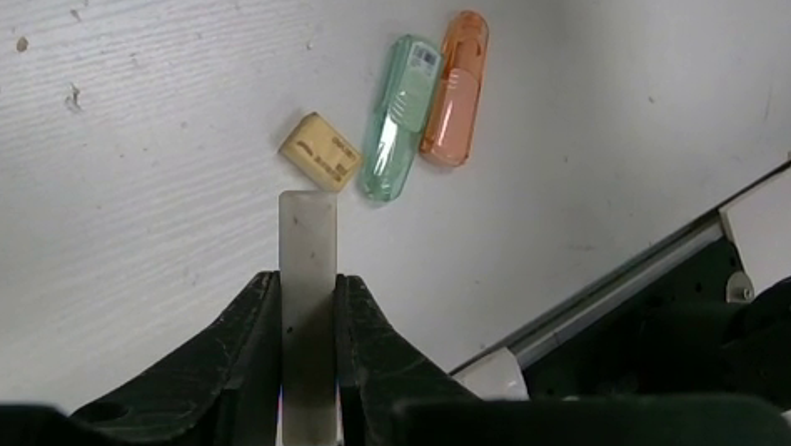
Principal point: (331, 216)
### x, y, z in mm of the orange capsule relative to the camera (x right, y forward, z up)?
(60, 329, 46)

